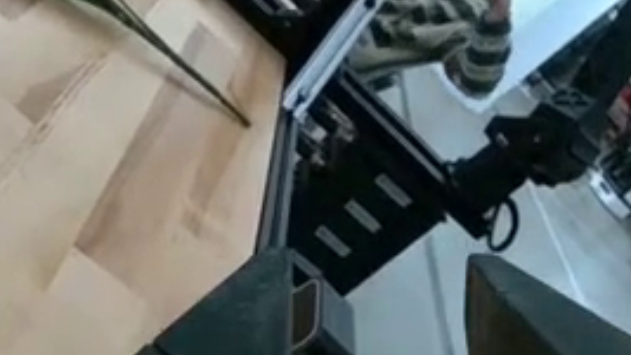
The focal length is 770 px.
The range from the camera to pixel (282, 306) is 92 mm.
As far as I can tell, pixel (194, 131) is 493 mm from the camera.
Pixel (322, 72) is farther from the camera than pixel (64, 166) by 315 mm.
